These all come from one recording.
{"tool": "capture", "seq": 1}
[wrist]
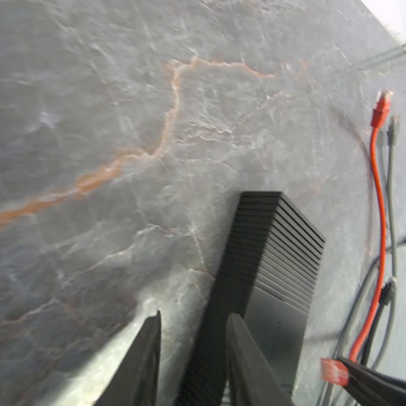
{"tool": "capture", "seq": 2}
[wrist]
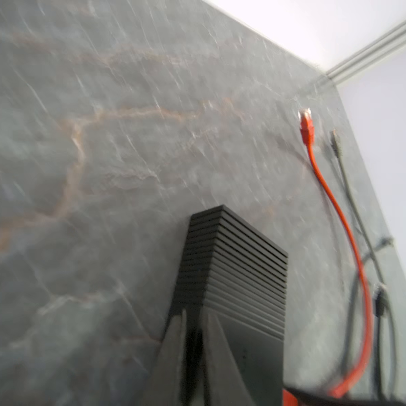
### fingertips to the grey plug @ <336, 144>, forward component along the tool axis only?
12 inches

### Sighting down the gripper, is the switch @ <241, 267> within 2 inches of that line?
yes

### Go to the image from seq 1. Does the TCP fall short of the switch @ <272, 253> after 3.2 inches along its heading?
no

